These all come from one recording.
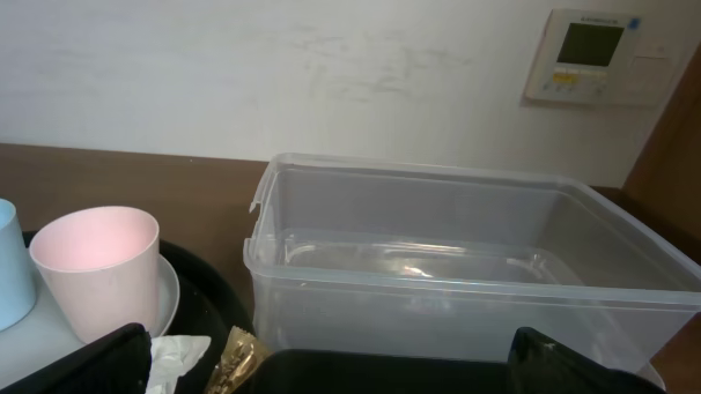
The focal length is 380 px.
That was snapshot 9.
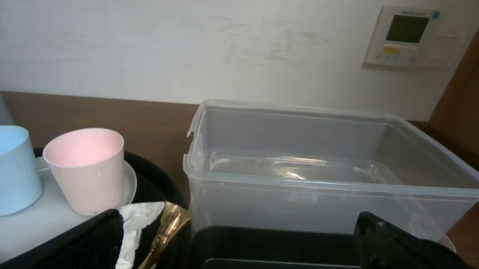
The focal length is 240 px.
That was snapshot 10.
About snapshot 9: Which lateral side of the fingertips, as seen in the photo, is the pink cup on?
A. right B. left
B
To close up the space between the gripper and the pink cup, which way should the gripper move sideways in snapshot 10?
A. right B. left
B
